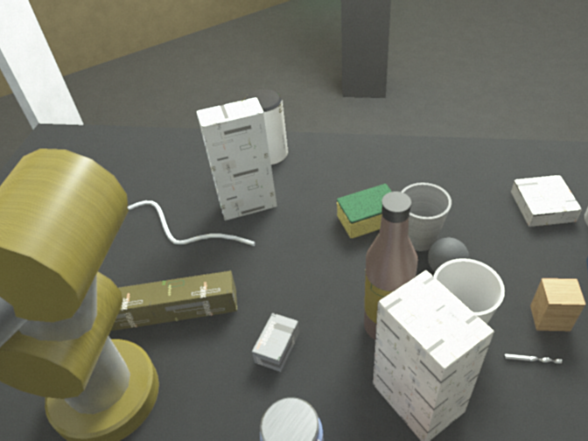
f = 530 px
Relative to the camera, the box at pixel (428, 354) sits at a depth of 48.0 cm.
Of the pair the spot at (200, 298) and the spot at (371, 253), the one farther out is the spot at (200, 298).
The photo places the cup at pixel (426, 206) at a depth of 79.6 cm.
